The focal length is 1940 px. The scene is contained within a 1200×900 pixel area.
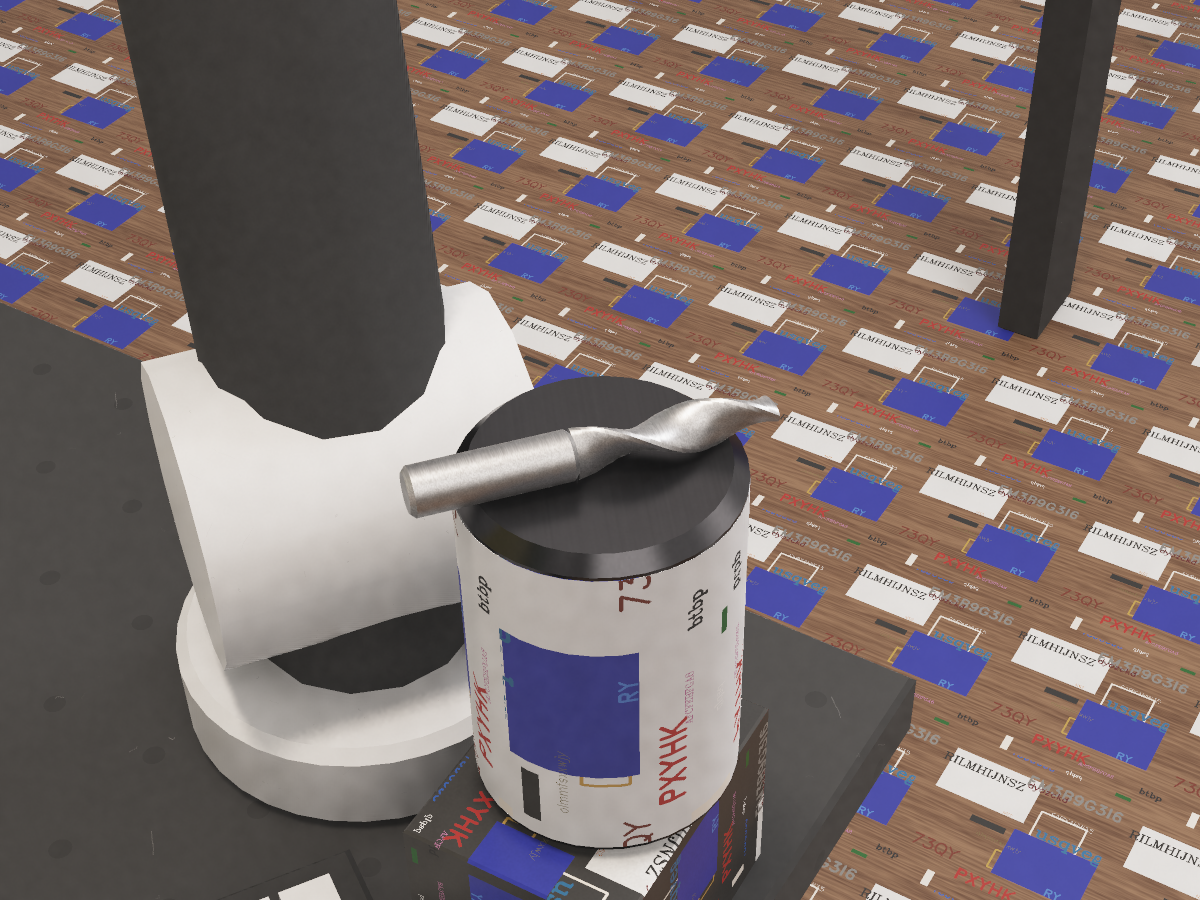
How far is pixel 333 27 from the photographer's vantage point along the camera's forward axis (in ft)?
1.658

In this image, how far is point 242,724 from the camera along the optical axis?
60.6 cm

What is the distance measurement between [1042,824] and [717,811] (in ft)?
3.392

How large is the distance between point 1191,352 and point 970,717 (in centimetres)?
56.0

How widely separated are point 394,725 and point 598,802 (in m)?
0.117

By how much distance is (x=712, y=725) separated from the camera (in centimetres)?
50.5

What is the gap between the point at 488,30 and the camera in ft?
8.129

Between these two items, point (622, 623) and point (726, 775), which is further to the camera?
point (726, 775)

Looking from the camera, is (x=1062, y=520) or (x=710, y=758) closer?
(x=710, y=758)

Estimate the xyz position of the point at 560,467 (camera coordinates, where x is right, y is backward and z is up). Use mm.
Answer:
(-9, -462, -4)

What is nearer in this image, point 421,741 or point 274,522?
point 274,522

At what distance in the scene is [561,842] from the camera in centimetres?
52.0

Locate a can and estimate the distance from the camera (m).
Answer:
(606, 625), 0.462 m

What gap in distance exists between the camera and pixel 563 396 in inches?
19.51

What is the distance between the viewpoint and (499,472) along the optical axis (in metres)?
0.458

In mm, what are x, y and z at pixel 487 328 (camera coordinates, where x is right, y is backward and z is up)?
(-34, -578, 36)

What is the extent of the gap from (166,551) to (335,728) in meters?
0.145

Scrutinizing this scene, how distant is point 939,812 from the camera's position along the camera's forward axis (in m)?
1.526
